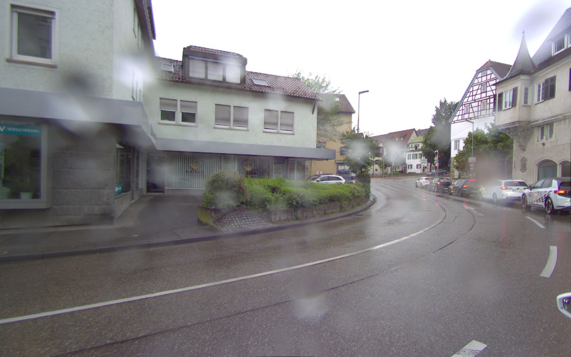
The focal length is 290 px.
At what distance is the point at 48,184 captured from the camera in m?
8.17

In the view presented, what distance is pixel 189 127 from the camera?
18161mm

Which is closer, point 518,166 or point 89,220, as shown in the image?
point 89,220

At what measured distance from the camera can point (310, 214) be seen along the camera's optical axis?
39.4 ft

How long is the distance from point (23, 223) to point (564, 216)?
19.2 m

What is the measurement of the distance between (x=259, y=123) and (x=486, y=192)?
15.8 metres

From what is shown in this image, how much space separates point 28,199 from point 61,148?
5.01ft

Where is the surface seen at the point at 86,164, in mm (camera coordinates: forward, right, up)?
(8599, -5910, 468)

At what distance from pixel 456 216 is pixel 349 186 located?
19.0 ft

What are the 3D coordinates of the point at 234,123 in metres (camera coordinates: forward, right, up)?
(19.24, -3.51, 3.59)

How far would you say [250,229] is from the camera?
9.19 metres

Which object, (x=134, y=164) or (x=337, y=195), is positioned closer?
(x=337, y=195)

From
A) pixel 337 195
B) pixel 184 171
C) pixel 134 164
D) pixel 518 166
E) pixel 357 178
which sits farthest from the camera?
pixel 518 166

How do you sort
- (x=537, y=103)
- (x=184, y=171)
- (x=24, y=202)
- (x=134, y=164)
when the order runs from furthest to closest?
(x=537, y=103) → (x=184, y=171) → (x=134, y=164) → (x=24, y=202)

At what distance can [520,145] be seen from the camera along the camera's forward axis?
23981 mm

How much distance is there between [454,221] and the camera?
1031cm

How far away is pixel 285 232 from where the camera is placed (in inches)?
424

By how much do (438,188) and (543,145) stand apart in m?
11.2

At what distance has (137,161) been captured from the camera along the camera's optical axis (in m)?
17.0

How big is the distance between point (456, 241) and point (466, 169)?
1667 inches

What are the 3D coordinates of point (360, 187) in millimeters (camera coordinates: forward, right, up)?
(17640, 4403, -408)

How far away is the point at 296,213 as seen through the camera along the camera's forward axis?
11.3 meters

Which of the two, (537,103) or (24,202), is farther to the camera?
(537,103)
